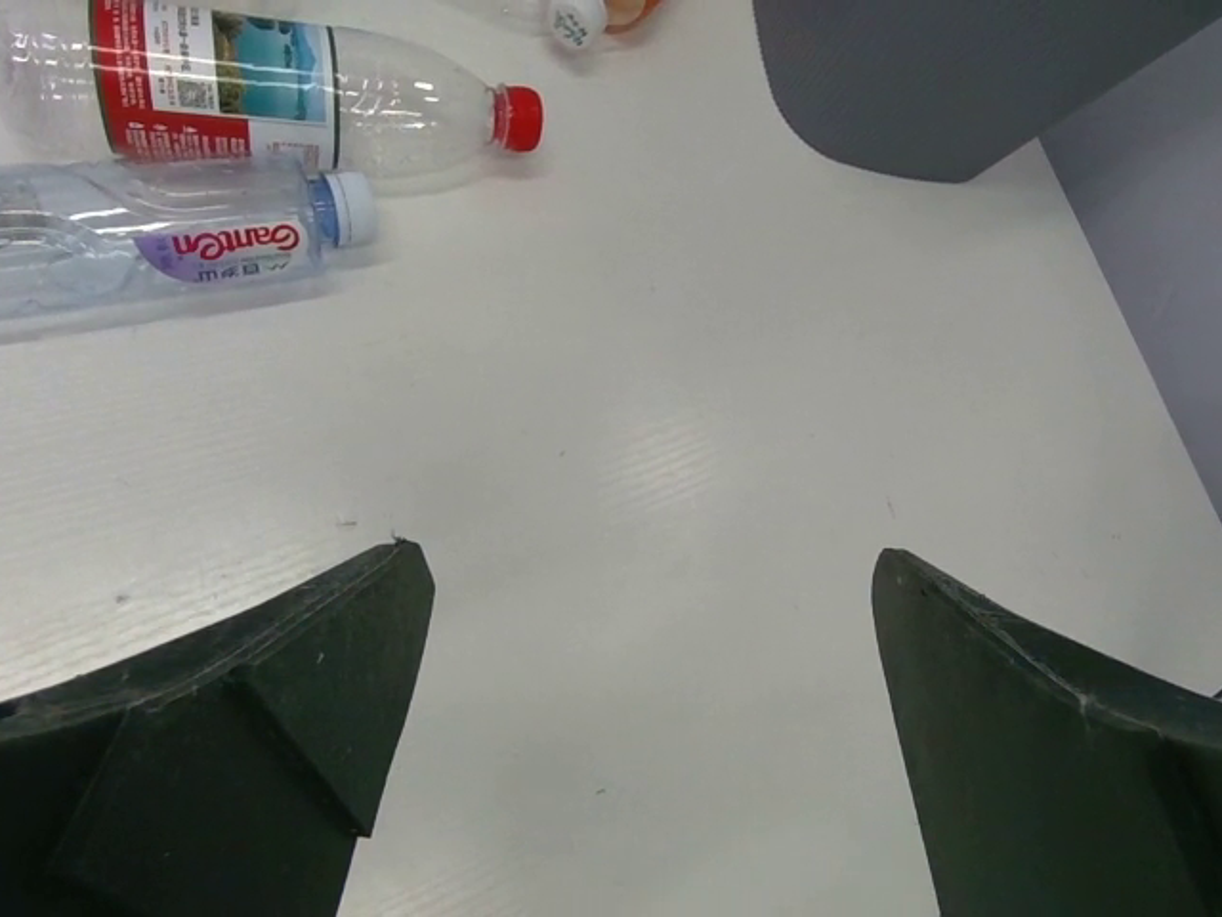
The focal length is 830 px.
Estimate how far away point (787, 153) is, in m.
0.549
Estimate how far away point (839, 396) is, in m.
0.513
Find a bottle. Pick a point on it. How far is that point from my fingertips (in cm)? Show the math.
Where the fingertips would meet: pixel (647, 560), depth: about 14.9 cm
Bottle: pixel (6, 239), depth: about 30.4 cm
Ahead = object depth - fingertip depth = 30.4 - 14.9 = 15.5 cm
Right of the fingertips: about -24.3 cm
Down from the fingertips: about -10.1 cm
Distance = sqrt(ahead^2 + right^2 + down^2) = sqrt(15.5^2 + (-24.3)^2 + (-10.1)^2) = 30.5 cm
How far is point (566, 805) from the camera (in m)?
0.382
